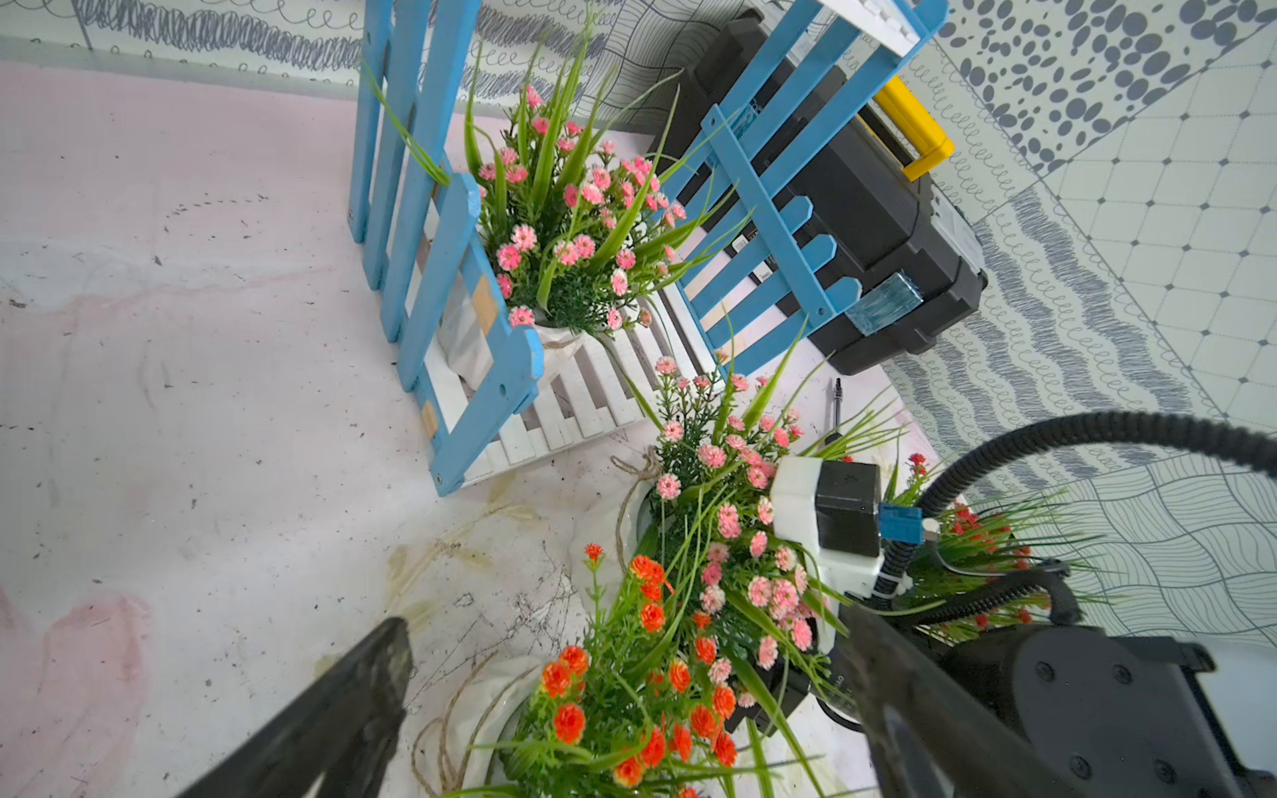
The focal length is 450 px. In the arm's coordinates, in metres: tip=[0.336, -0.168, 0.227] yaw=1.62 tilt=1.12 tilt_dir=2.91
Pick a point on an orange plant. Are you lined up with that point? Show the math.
Orange plant: at (643, 718)
Where the gripper would land if lowered straight down: (445, 679)
Gap right in the picture: about 0.041 m
Gap up in the picture: about -0.015 m
Picture right, in the arm's axes = (cos(yaw), sin(yaw)) = (cos(1.62), sin(1.62)) = (-0.049, 0.999)
Picture up, in the arm's axes = (-sin(yaw), cos(yaw)) = (-0.999, -0.049)
Move = gap right * picture right + gap up * picture up = 0.041 * (-0.049, 0.999) + (-0.015) * (-0.999, -0.049) = (0.013, 0.042) m
Target = tip + move = (0.336, -0.168) + (0.013, 0.042) = (0.349, -0.126) m
Distance to move = sqrt(0.013^2 + 0.042^2) = 0.044 m
Lined up (within 0.02 m)? 0.044 >= 0.02, so no
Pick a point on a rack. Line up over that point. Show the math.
Rack: at (443, 276)
Where the gripper would land if lowered straight down: (445, 679)
Gap right in the picture: about -0.055 m
Gap up in the picture: about 0.154 m
Picture right, in the arm's axes = (cos(yaw), sin(yaw)) = (cos(1.62), sin(1.62)) = (-0.049, 0.999)
Picture up, in the arm's axes = (-sin(yaw), cos(yaw)) = (-0.999, -0.049)
Move = gap right * picture right + gap up * picture up = -0.055 * (-0.049, 0.999) + 0.154 * (-0.999, -0.049) = (-0.151, -0.062) m
Target = tip + move = (0.336, -0.168) + (-0.151, -0.062) = (0.185, -0.230) m
Distance to move = sqrt((-0.151)^2 + (-0.062)^2) = 0.163 m
Lined up before moving (within 0.02 m)? 0.163 >= 0.02, so no
